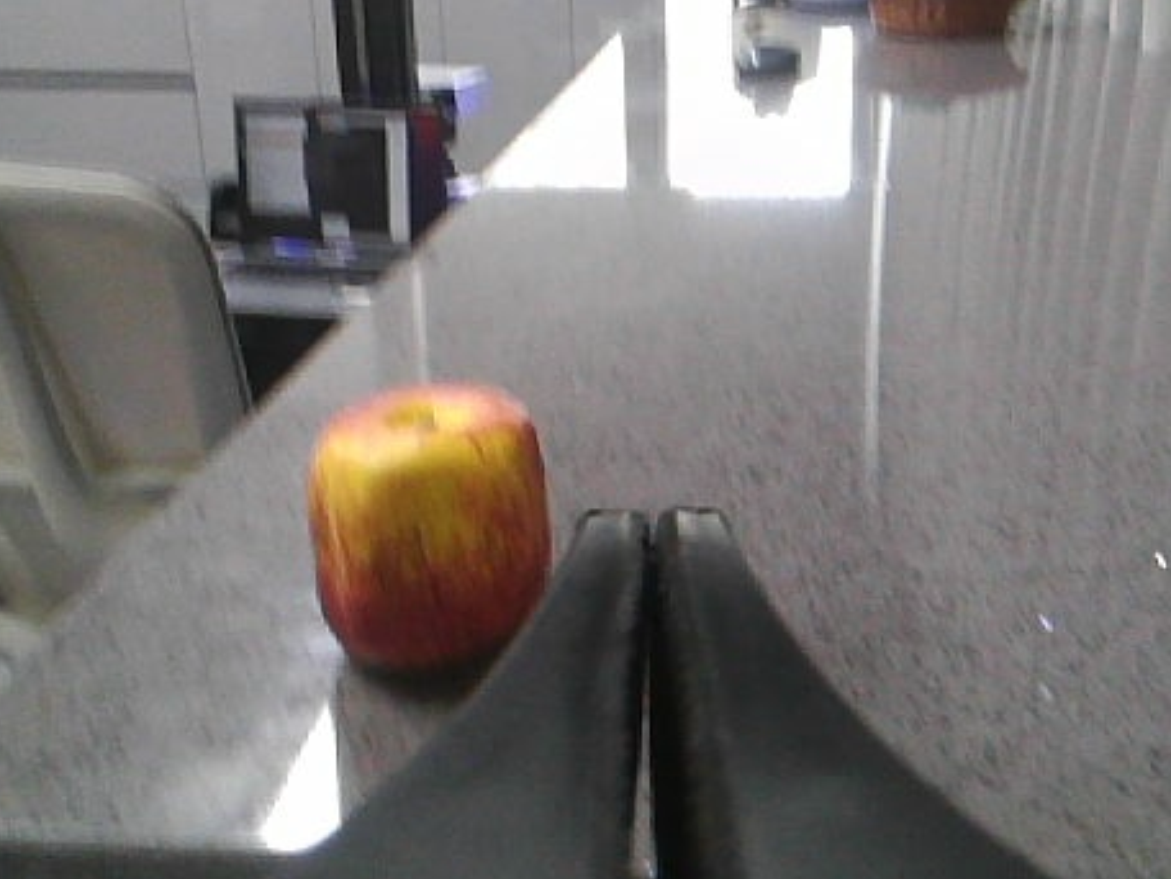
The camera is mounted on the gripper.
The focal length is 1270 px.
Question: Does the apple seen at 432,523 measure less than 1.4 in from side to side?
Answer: No.

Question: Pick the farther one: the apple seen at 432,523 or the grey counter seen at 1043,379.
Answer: grey counter

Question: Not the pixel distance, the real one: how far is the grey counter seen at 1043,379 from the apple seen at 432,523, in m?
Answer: 0.322

